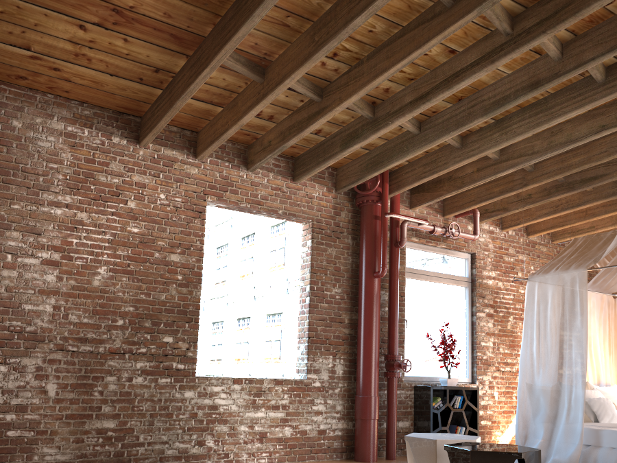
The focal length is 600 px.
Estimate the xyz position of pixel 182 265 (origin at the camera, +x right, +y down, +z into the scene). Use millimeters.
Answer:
(-1255, 337, 6042)

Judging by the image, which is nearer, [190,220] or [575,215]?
[190,220]

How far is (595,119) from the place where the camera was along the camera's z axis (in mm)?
5760

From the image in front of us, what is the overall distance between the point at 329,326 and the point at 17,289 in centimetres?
323

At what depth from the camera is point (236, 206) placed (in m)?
6.58

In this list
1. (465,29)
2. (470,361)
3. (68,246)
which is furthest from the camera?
(470,361)

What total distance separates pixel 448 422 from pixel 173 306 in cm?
365

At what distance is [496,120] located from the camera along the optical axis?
238 inches

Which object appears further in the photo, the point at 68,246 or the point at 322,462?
the point at 322,462

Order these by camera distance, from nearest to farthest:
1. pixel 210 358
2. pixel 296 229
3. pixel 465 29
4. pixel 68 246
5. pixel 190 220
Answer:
pixel 465 29 < pixel 68 246 < pixel 190 220 < pixel 296 229 < pixel 210 358

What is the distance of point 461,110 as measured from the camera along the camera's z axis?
18.5 ft

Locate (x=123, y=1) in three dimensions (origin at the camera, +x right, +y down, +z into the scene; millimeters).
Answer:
(-1295, -1594, 4421)

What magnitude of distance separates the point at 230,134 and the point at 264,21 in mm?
1391

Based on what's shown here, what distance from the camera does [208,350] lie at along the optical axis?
35277 mm

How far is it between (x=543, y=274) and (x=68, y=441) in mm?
5115

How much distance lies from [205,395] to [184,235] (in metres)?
1.61

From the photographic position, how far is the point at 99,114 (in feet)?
19.3

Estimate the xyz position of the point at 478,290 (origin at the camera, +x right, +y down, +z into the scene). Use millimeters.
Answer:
(2351, 815, 8267)

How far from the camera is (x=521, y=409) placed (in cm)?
647

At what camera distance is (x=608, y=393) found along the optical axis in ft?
23.1

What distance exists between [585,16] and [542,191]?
3.36 meters

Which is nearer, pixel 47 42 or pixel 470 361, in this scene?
pixel 47 42

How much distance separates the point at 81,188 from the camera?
567 cm
